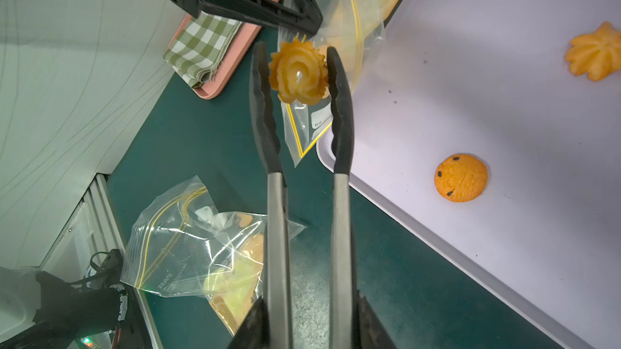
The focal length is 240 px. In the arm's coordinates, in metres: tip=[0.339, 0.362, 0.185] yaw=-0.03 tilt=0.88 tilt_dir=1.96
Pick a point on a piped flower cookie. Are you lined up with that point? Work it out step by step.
Piped flower cookie: pixel (298, 75)
Going straight down, the gripper lands at: (309, 313)
Gap right in the picture: about -0.002 m
Gap up in the picture: about 0.102 m
Picture right, in the arm's axes = (cos(yaw), sin(yaw)) = (cos(-0.03), sin(-0.03)) = (1.000, -0.030)
Picture up, in the arm's axes = (-sin(yaw), cos(yaw)) = (0.030, 1.000)
Move = gap right * picture right + gap up * picture up = -0.002 * (1.000, -0.030) + 0.102 * (0.030, 1.000) = (0.001, 0.102) m
Goal = tip + move = (0.339, 0.362) + (0.001, 0.102) = (0.340, 0.464) m
Distance to move = sqrt(0.001^2 + 0.102^2) = 0.102 m
Lined up (within 0.02 m)? 0.102 >= 0.02, so no
